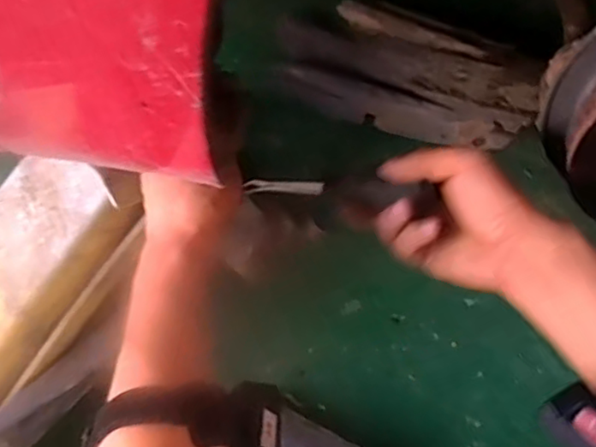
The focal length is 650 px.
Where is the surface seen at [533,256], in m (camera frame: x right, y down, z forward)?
(0.155, 0.022, 0.420)

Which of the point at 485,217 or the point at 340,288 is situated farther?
the point at 340,288

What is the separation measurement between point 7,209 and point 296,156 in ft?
1.257

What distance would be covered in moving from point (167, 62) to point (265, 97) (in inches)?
22.94

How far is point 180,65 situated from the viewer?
0.268m

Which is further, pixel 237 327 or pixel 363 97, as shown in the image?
pixel 363 97

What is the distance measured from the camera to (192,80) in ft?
0.905

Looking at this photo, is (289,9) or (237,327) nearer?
(237,327)

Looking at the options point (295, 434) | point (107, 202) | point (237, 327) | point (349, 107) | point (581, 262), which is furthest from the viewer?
point (349, 107)

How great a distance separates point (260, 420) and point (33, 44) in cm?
23.7

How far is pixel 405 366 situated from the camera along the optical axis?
680 millimetres

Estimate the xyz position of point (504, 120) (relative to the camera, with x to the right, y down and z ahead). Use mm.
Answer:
(252, -125, 783)

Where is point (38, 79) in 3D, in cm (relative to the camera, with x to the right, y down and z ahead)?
(-11.8, -6.6, 29.8)

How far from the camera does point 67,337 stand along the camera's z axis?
55.9 centimetres

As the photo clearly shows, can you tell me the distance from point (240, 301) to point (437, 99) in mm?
365

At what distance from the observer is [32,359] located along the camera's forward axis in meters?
0.548

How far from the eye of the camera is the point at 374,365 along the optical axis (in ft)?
2.235

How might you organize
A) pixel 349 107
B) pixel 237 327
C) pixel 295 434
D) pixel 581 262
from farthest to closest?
pixel 349 107
pixel 237 327
pixel 295 434
pixel 581 262

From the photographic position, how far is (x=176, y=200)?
41.1cm

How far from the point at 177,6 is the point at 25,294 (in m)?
0.370

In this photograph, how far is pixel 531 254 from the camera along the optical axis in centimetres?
42.1

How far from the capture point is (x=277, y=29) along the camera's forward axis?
883 millimetres

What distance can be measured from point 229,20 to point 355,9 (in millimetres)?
175
